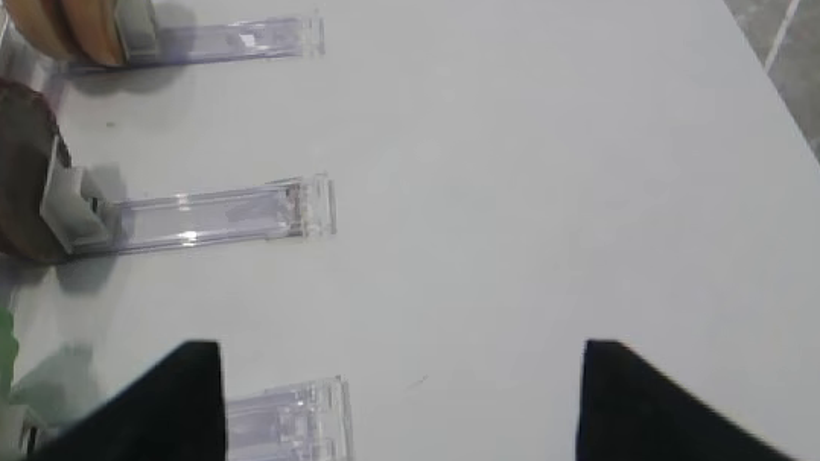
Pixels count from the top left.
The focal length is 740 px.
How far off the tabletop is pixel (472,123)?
~0.0 cm.
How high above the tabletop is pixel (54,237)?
~2.6 cm.
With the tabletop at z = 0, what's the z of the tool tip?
~20.8 cm.
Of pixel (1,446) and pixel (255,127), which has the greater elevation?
Pixel (1,446).
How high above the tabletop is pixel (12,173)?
~6.9 cm.
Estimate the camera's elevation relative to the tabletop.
~32.1 cm.
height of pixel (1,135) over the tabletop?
~8.4 cm.
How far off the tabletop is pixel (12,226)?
~5.8 cm.
